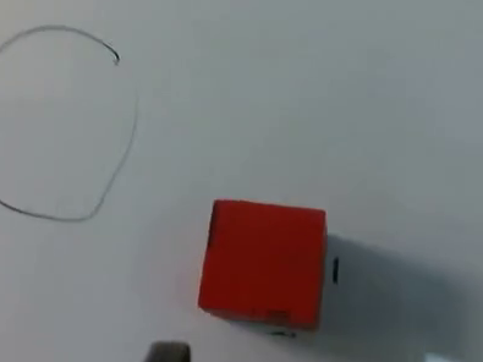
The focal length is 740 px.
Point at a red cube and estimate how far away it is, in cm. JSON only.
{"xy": [262, 263], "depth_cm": 31.3}
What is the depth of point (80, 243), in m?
0.389
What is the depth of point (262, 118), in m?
0.392
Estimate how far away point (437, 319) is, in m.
0.344
